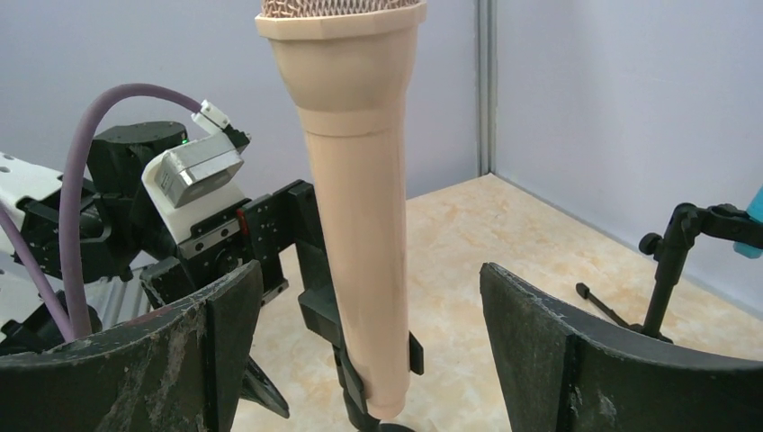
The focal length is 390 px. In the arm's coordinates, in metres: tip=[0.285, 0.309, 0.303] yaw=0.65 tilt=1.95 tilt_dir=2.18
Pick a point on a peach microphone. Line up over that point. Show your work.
Peach microphone: at (358, 207)
Going straight down, the gripper lands at: (371, 272)
Error right in the picture ≈ -0.001 m
Error up in the picture ≈ -0.002 m
Picture right, in the arm's axes = (cos(yaw), sin(yaw)) = (cos(0.65), sin(0.65)) = (0.796, 0.605)
Picture up, in the arm's axes = (-sin(yaw), cos(yaw)) = (-0.605, 0.796)
Move = error right * picture right + error up * picture up = -0.001 * (0.796, 0.605) + (-0.002) * (-0.605, 0.796) = (0.000, -0.002) m
Goal = tip + move = (0.285, 0.309) + (0.000, -0.002) = (0.285, 0.307) m
Distance to move = sqrt(0.000^2 + (-0.002)^2) = 0.002 m
Lined up before the move (within 0.02 m)? 0.002 < 0.02, so yes
